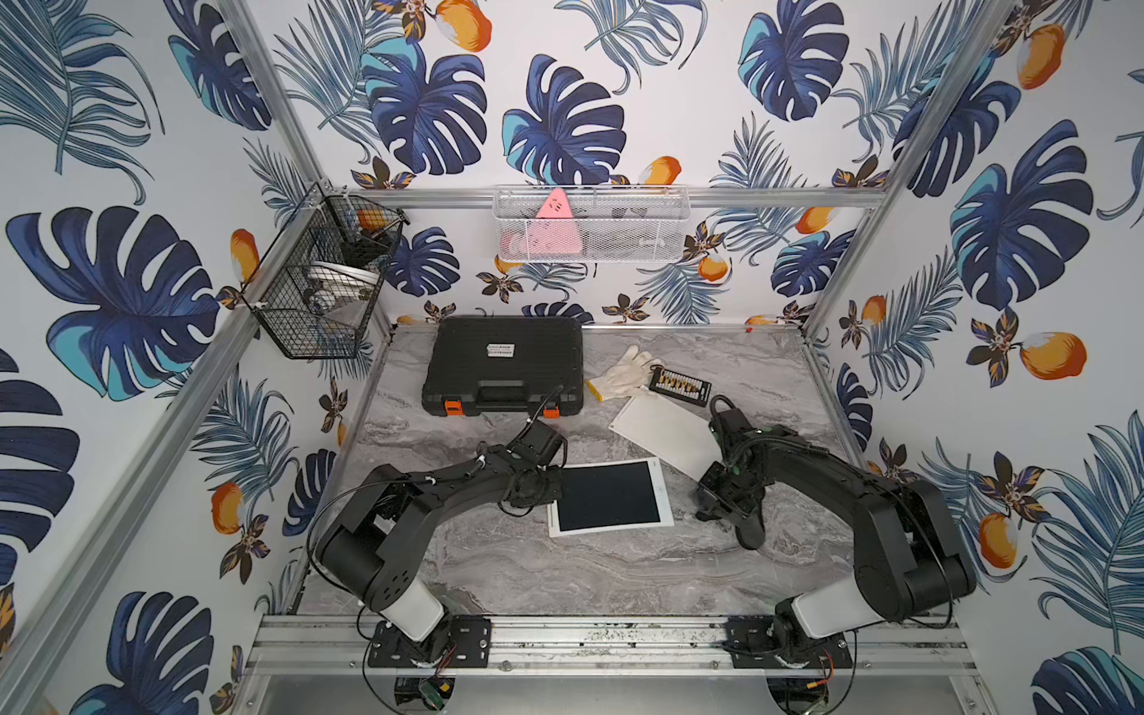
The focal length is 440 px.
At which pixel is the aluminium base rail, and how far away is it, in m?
(328, 643), 0.771 m
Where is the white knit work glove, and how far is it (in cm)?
(631, 372), 114.0 cm
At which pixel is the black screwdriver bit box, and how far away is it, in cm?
(695, 391), 108.8 cm
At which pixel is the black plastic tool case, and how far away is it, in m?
(485, 366), 1.077 m
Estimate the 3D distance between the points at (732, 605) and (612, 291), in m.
0.779
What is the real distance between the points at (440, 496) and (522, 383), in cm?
54.6
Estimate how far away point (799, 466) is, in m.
0.586
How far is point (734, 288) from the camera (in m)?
1.186
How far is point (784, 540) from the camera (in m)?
0.875
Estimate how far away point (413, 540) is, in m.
0.456
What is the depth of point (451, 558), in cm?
85.5
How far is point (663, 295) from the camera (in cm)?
120.7
